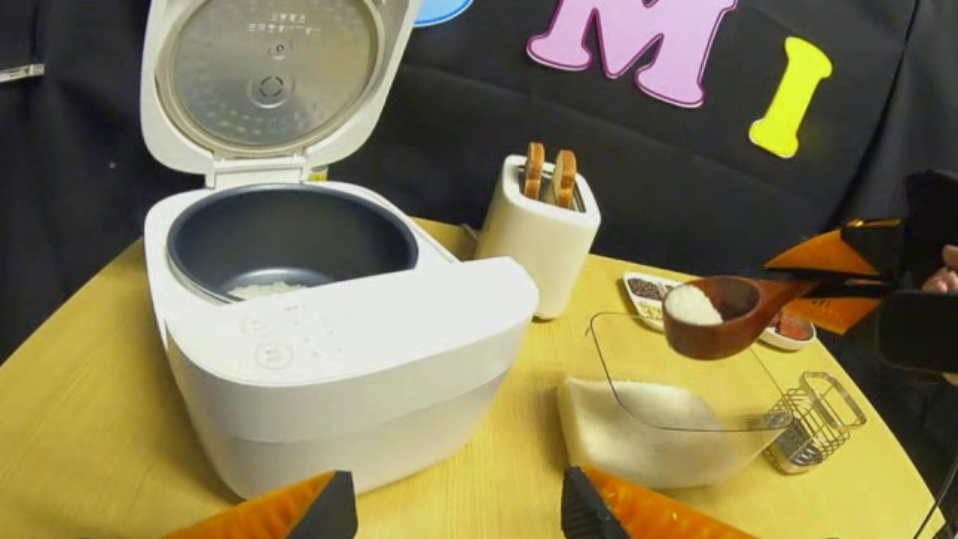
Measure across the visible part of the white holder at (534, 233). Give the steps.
Real size ≈ 12.9 cm
Edge pixels: (485, 222), (587, 256)
Size in the image = √((587 − 485)² + (256 − 222)²) = 108 px
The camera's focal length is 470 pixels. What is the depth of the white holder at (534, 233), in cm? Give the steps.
Depth = focal length × real size ÷ size in the image = 470 × 12.9 ÷ 108 = 56.1 cm
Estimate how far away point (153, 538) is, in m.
0.226
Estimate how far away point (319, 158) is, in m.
0.461
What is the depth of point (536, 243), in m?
0.539
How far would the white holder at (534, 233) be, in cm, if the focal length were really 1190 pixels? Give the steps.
Depth = focal length × real size ÷ size in the image = 1190 × 12.9 ÷ 108 = 142.1 cm
